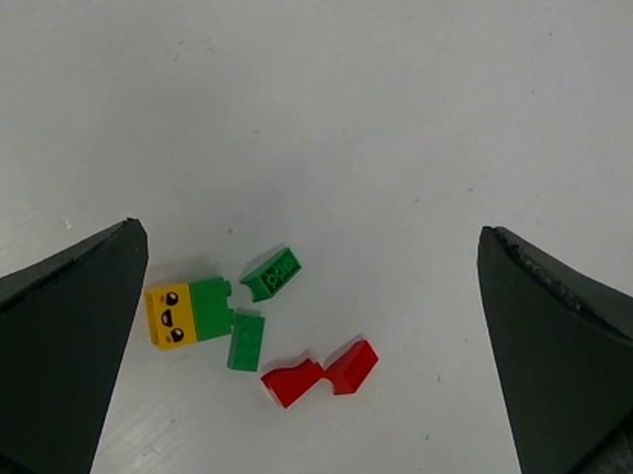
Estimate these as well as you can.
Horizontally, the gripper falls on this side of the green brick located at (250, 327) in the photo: right
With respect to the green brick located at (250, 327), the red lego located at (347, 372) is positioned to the right in the frame.
